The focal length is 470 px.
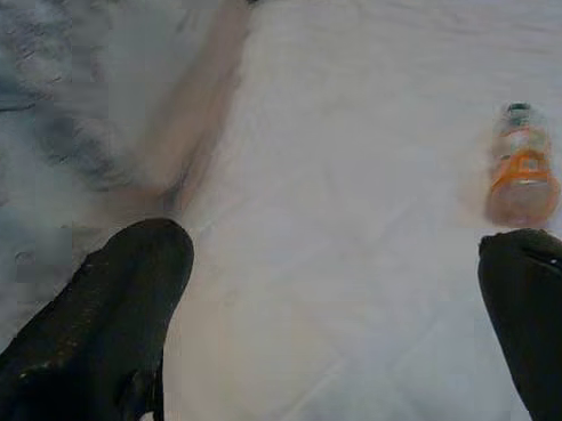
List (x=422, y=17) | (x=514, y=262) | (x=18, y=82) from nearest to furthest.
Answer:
1. (x=514, y=262)
2. (x=18, y=82)
3. (x=422, y=17)

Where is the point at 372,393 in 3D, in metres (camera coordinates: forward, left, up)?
(0.332, -0.065, -0.130)

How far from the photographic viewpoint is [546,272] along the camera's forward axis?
0.250 ft

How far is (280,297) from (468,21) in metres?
0.722

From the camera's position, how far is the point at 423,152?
0.534 meters

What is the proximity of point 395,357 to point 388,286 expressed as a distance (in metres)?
0.062

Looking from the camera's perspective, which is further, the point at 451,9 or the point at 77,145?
the point at 451,9

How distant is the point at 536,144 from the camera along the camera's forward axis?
431 millimetres

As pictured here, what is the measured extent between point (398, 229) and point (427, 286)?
7.2cm

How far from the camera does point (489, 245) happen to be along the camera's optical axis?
9.8 cm

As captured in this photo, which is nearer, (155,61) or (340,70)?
(155,61)

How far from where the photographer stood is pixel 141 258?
0.081 m

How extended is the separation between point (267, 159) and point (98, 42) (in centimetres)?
22.1

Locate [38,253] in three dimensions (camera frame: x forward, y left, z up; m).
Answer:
(0.322, 0.164, -0.030)

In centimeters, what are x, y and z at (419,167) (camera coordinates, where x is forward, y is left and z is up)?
(51.2, -15.2, 4.7)

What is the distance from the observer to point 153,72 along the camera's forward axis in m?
0.574

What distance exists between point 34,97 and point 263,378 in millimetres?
262

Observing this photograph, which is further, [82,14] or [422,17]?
[422,17]

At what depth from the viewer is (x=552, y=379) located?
0.073 m

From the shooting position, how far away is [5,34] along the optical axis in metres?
0.339

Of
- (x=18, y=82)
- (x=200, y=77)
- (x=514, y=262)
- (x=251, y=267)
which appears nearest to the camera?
(x=514, y=262)

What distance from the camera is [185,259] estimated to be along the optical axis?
10.4cm

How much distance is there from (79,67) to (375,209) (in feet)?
0.995
